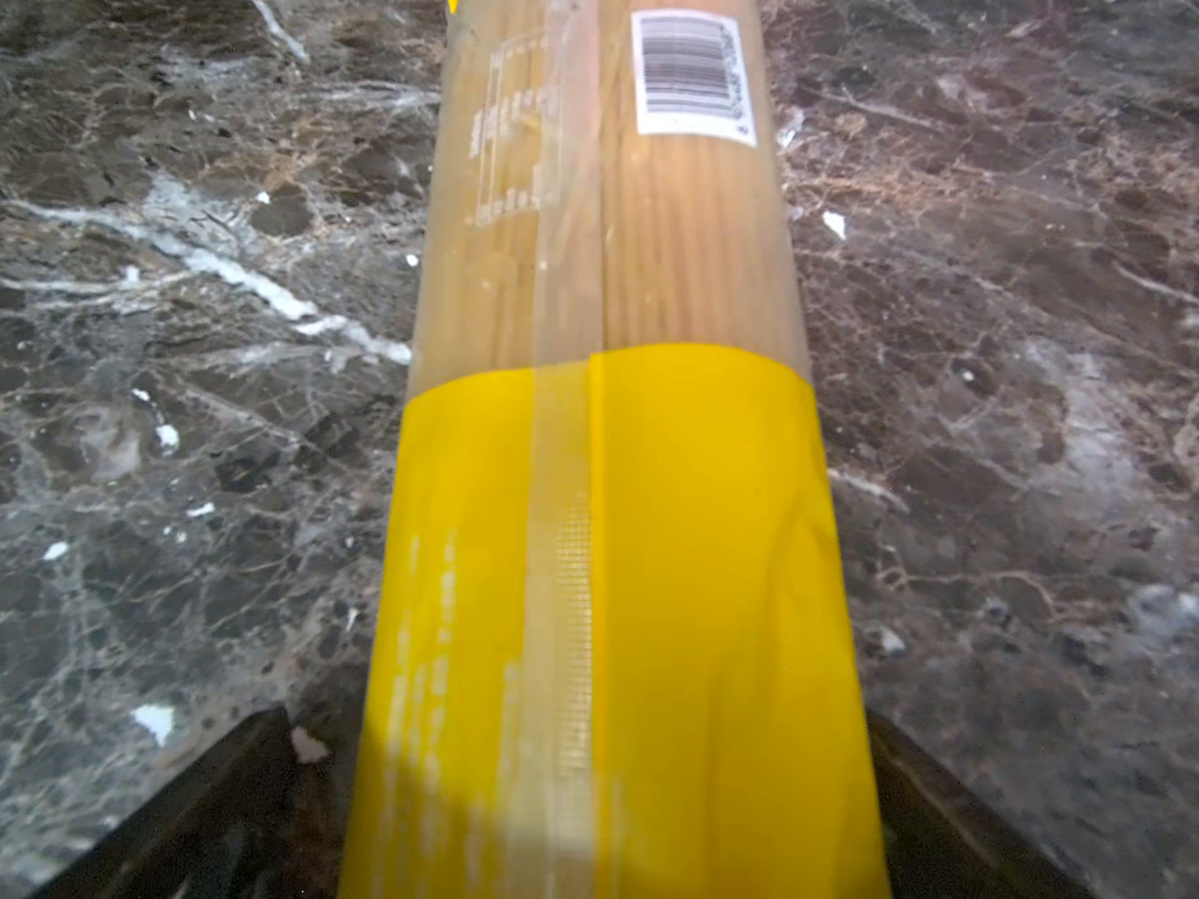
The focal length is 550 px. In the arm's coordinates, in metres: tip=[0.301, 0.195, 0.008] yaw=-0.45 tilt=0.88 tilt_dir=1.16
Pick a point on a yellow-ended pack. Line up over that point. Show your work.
Yellow-ended pack: at (612, 738)
Going straight down, the gripper lands at: (553, 741)
Gap right in the picture ≈ 0.008 m
Gap up in the picture ≈ 0.003 m
Picture right, in the arm's axes = (cos(yaw), sin(yaw)) = (cos(-0.45), sin(-0.45)) = (0.900, -0.435)
Picture up, in the arm's axes = (-sin(yaw), cos(yaw)) = (0.435, 0.900)
Move = gap right × picture right + gap up × picture up = 0.008 × (0.900, -0.435) + 0.003 × (0.435, 0.900) = (0.009, -0.001) m
New position = tip + move = (0.301, 0.195) + (0.009, -0.001) = (0.310, 0.194) m
Distance to move = √(0.009² + (-0.001)²) = 0.009 m
Already lined up (within 0.02 m)? 0.009 < 0.02, so yes
